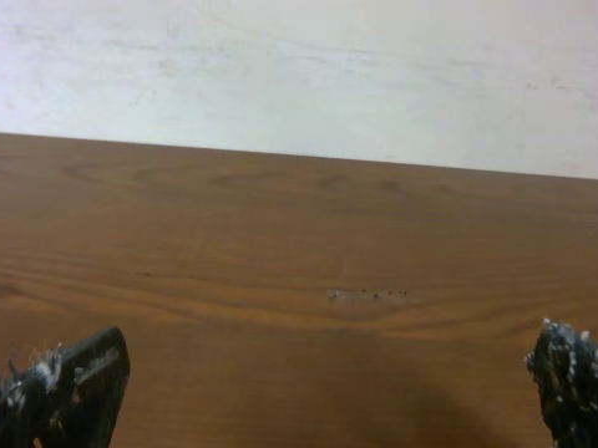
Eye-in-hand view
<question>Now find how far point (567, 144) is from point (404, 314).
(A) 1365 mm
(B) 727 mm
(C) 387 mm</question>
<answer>(C)</answer>
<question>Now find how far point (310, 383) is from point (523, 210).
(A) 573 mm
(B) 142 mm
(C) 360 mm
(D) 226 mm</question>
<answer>(C)</answer>
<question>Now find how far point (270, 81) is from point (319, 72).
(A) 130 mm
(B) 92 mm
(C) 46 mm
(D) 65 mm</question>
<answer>(D)</answer>
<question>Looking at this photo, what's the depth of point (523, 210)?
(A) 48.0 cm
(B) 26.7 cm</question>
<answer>(A)</answer>
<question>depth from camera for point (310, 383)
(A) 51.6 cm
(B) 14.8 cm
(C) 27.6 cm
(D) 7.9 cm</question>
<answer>(C)</answer>
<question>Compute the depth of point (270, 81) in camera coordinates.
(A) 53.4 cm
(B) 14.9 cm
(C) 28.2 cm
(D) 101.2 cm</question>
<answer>(A)</answer>
